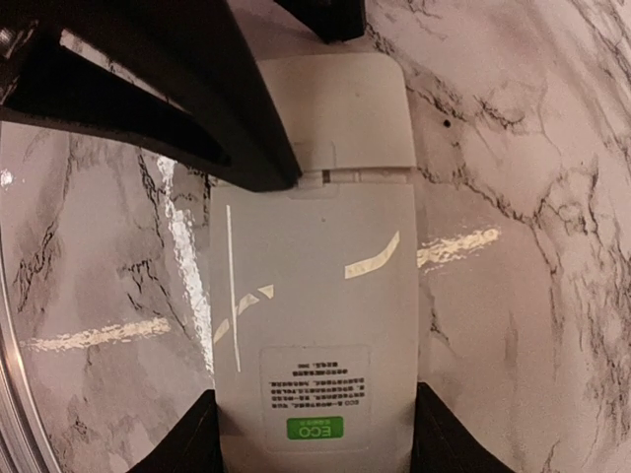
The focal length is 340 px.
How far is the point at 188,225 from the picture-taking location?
10.5 cm

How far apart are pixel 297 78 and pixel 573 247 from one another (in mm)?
112

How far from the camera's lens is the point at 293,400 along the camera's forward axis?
0.080 m

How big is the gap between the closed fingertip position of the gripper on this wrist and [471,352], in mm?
53

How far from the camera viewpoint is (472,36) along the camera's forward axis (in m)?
0.109

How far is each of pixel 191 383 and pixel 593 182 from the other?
167 millimetres

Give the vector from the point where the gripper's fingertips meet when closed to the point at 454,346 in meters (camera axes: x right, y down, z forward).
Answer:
(0.044, -0.015, 0.004)

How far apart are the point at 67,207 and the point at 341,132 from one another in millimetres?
104

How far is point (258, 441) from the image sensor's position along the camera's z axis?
0.259ft

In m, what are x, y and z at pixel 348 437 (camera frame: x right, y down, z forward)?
(0.011, 0.054, 0.079)

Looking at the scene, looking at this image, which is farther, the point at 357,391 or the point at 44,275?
the point at 44,275

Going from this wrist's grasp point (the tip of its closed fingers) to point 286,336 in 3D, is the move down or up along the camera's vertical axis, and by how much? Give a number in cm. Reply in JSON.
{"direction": "up", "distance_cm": 2.6}

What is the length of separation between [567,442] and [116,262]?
0.186 metres

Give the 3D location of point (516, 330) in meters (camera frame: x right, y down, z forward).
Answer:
(0.070, 0.033, 0.097)

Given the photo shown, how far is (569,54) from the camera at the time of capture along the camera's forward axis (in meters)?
0.107

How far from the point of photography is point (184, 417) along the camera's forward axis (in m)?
0.075

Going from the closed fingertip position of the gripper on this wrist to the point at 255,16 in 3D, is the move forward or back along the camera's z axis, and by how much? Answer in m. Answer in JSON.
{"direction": "forward", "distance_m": 0.019}

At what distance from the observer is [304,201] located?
0.084 m

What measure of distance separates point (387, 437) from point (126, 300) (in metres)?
0.092

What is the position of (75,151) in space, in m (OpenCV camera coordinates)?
(-0.092, -0.033, 0.110)

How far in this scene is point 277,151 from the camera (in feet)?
0.213

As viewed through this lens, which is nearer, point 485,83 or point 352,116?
point 352,116

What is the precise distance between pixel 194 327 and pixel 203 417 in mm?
32

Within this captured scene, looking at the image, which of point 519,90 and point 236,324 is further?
point 519,90

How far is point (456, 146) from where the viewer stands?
10.4cm
